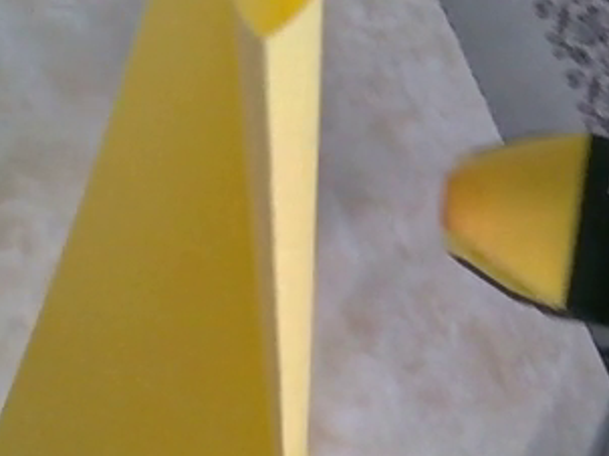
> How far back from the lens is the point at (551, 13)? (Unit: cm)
62.6 centimeters
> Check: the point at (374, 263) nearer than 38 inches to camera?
Yes
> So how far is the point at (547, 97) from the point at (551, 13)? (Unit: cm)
6.4 centimeters
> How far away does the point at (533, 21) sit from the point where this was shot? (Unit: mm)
633 millimeters
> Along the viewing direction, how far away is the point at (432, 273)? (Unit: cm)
44.2 centimeters
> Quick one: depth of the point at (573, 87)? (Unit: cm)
63.1 centimeters
